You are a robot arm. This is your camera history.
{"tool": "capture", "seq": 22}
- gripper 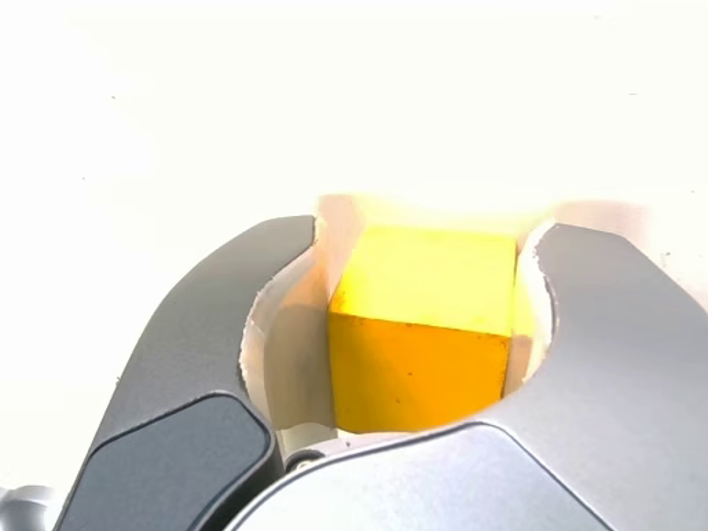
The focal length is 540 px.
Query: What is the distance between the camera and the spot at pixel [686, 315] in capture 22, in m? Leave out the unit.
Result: 0.077
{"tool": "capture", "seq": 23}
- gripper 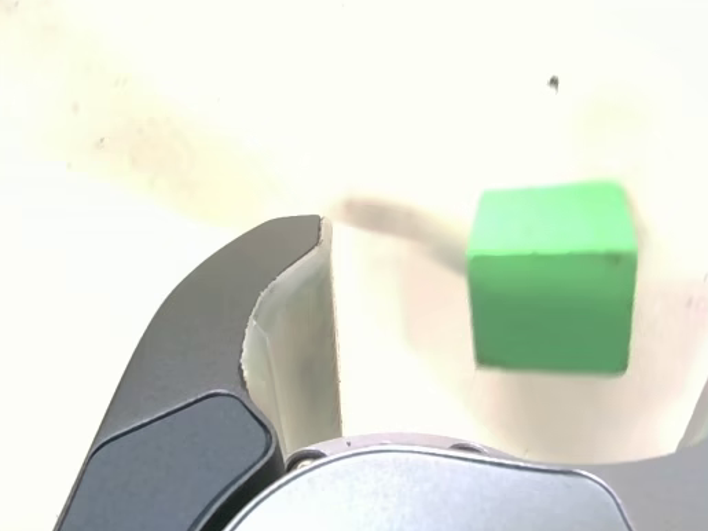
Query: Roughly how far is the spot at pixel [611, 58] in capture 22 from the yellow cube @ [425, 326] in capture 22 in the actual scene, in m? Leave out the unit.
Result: 0.067
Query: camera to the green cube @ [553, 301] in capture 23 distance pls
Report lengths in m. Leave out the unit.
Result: 0.144
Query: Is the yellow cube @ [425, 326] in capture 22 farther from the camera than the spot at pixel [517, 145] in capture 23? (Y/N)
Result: N
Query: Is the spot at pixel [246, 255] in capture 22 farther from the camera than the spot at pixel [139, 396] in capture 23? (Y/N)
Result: Y
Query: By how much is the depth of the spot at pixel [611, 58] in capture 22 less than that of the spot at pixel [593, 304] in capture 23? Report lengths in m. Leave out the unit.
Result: 0.028
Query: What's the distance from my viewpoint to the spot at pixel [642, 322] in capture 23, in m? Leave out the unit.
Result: 0.183
